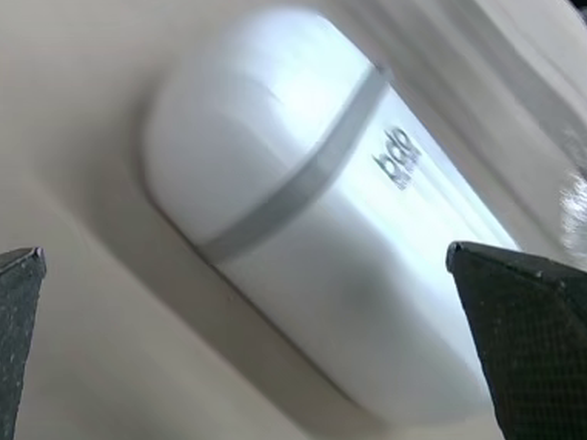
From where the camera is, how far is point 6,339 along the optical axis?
7.8 cm

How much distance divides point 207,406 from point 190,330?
16 mm

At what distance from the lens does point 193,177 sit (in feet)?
0.400

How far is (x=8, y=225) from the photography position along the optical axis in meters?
0.109

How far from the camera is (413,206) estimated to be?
13.3 centimetres

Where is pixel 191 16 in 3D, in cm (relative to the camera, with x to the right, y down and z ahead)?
(-3.1, -6.3, 18.3)

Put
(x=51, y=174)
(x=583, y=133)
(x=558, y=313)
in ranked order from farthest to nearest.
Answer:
(x=583, y=133) > (x=51, y=174) > (x=558, y=313)

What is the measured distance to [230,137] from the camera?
4.64 inches

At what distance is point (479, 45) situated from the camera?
36.1cm

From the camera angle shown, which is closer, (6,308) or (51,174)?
(6,308)

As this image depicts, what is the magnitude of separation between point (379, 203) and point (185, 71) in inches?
1.91

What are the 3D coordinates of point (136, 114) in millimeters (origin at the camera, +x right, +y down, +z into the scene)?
(-39, -26, 147)

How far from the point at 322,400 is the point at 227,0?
0.132m

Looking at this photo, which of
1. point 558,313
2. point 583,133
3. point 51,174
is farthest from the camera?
point 583,133

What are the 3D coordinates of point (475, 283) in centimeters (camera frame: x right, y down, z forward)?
(2.8, 1.0, 9.9)

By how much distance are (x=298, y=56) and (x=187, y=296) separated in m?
0.058

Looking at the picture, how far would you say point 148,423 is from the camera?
0.109 m

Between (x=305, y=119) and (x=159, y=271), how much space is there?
0.148 feet

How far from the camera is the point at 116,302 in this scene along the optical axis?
4.63 inches

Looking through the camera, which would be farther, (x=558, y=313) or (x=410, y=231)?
(x=410, y=231)

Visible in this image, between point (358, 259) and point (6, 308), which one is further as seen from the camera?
point (358, 259)

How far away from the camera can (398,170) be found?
5.31 inches

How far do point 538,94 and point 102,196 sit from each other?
342mm
